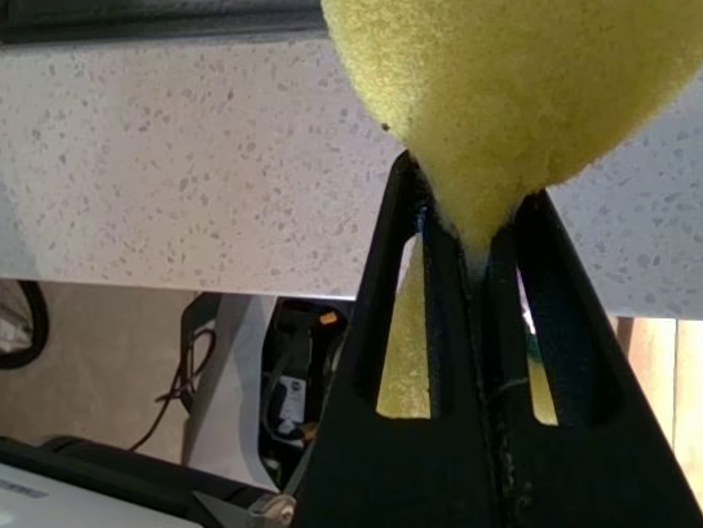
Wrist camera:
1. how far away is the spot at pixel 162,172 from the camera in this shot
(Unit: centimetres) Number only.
35.5
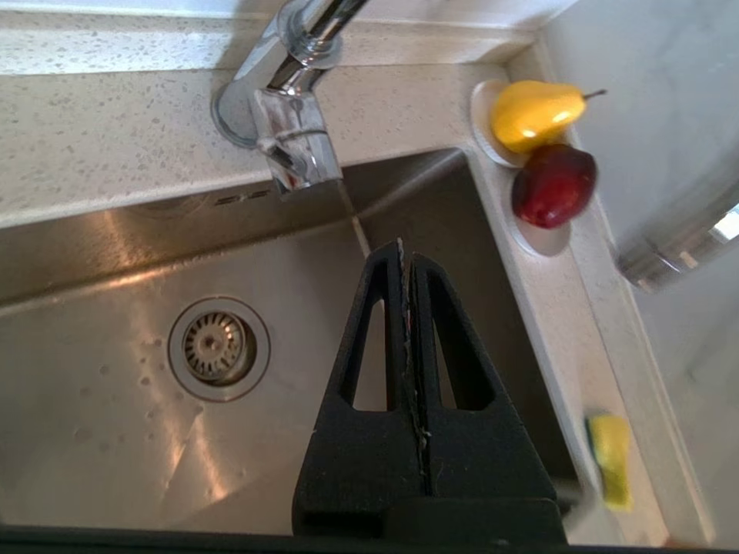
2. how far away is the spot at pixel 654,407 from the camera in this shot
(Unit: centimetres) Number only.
58.7
